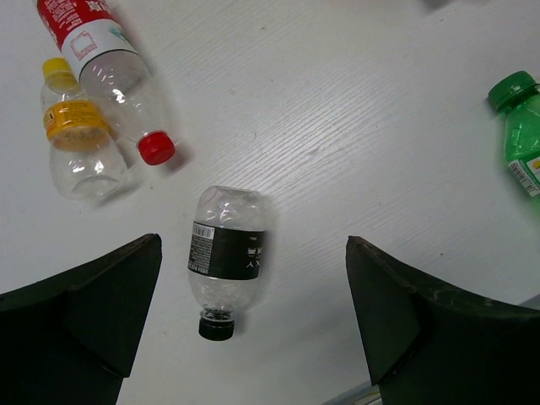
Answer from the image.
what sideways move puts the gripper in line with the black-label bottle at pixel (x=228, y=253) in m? 0.024 left
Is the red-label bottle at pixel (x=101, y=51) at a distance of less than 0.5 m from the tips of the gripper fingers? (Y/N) Y
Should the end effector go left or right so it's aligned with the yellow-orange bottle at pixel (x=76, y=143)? left
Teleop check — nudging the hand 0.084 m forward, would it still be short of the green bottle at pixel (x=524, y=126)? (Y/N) Y
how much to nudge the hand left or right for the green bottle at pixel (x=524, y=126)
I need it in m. 0.210 right
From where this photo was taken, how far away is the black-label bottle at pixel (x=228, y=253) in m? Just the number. 0.274
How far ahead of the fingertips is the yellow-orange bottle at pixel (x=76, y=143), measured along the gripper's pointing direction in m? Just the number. 0.162
